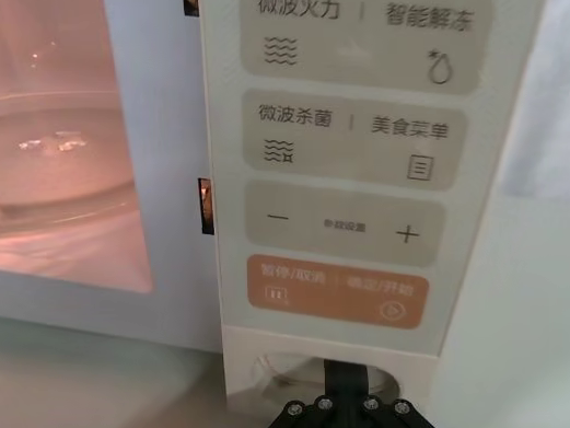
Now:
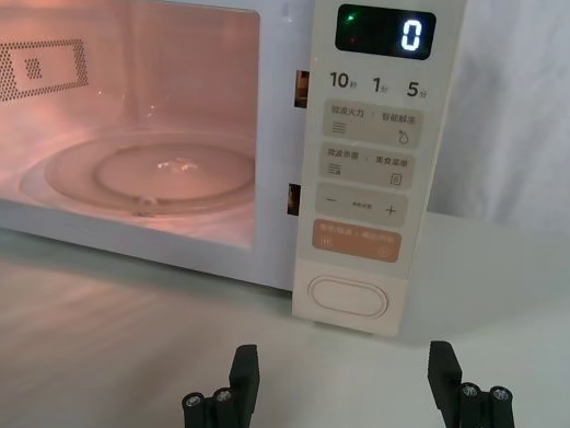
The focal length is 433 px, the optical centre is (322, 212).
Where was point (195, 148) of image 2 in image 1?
[92, 115]
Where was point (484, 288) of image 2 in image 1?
[525, 305]
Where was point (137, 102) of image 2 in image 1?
[9, 52]
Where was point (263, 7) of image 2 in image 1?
out of view
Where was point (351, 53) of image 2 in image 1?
out of view
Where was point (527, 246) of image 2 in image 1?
[565, 229]
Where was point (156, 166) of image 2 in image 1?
[18, 147]
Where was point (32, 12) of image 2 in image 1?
out of view
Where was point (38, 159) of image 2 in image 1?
out of view
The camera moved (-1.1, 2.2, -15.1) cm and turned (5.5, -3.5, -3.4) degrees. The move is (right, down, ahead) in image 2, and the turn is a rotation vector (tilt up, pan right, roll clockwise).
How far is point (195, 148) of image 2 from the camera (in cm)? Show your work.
Same point in image 1: (92, 115)
Lens distortion: small
With the camera's turn undone = (92, 115) rotated by (-5.5, 3.5, 3.4) degrees = (133, 148)
Disparity in x = 133 − 195 = -62 px
Pixels from centre = 133 − 322 = -189 px
Depth = (focal length × move right − pixels from centre × move ahead) / disparity = (433 × (-1.1) − (-189) × (-15.1)) / (-62) = (-476.3 − 2853.9) / (-62) = -3330.2 / (-62) = 53.7 cm
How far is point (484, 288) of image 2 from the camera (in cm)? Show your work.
Same point in image 1: (525, 305)
Lens distortion: small
With the camera's turn undone = (525, 305) rotated by (-5.5, 3.5, 3.4) degrees = (557, 367)
Disparity in y = 367 − 288 = 79 px
Pixels from centre = 367 − 212 = 155 px
Depth = (focal length × move down − pixels from centre × move ahead) / disparity = (433 × 2.2 − 155 × (-15.1)) / 79 = (952.6 − (-2340.5)) / 79 = 3293.1 / 79 = 41.7 cm
